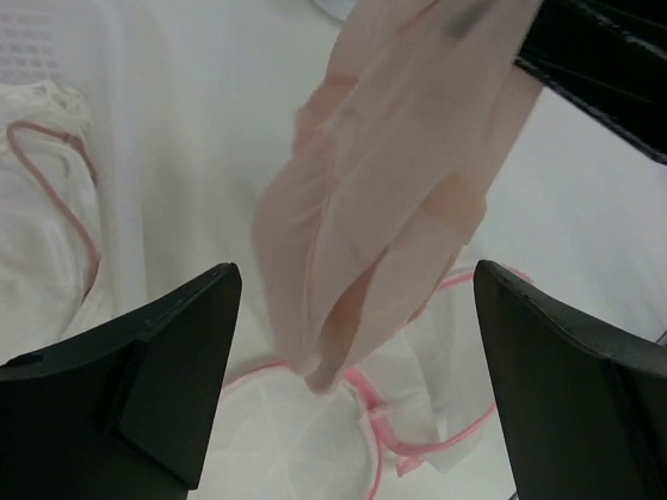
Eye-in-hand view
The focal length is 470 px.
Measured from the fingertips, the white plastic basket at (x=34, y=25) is 324 millimetres away.
